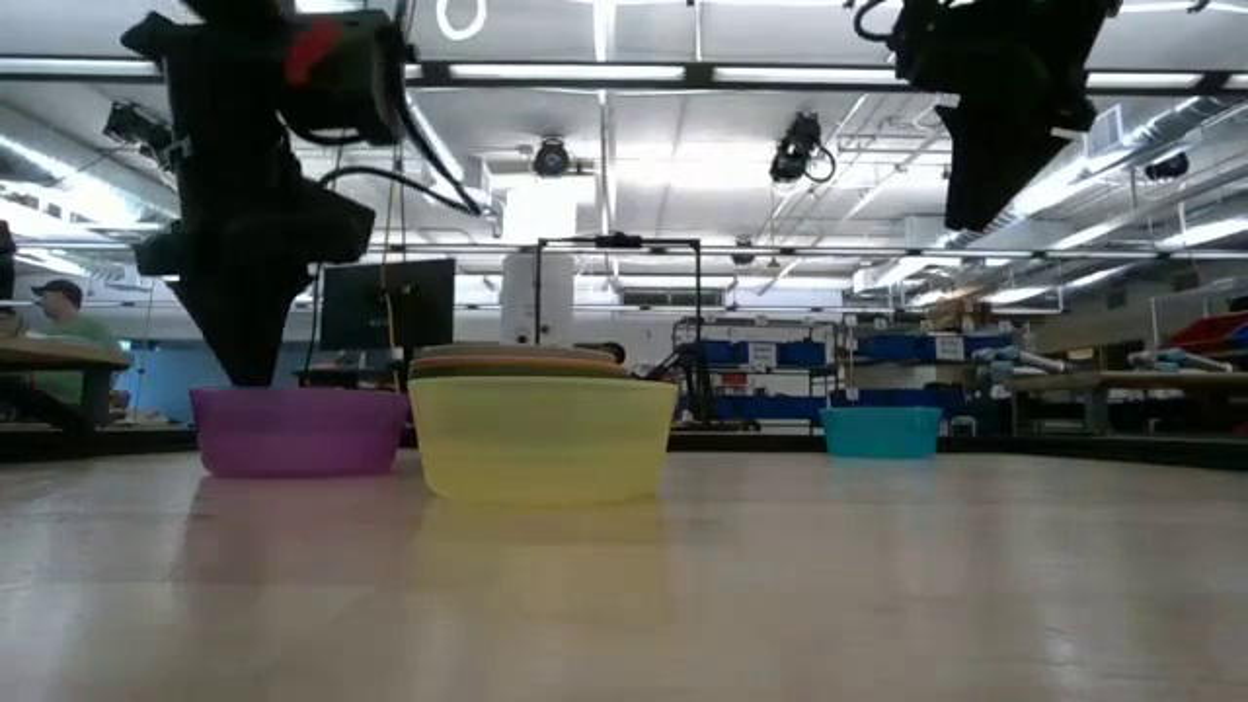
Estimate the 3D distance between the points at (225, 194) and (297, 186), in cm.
4.1
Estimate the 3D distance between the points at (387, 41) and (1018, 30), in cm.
37.4
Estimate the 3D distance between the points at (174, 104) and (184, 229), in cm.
7.0
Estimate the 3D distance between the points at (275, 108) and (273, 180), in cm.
4.6
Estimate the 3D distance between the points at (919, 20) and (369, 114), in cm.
33.9
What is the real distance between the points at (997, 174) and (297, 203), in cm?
42.9
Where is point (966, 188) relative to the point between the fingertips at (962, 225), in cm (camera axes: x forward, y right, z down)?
-2.9, -1.3, -1.8
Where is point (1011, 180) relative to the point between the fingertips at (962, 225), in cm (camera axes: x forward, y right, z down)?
-0.8, 2.8, -2.8
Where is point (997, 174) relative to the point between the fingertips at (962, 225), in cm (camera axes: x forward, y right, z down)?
-4.6, -0.3, -2.2
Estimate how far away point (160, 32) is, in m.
0.365
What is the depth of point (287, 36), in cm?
36.0
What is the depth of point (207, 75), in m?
0.359
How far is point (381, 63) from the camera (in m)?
0.369
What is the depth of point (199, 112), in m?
0.359
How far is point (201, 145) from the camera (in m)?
0.356
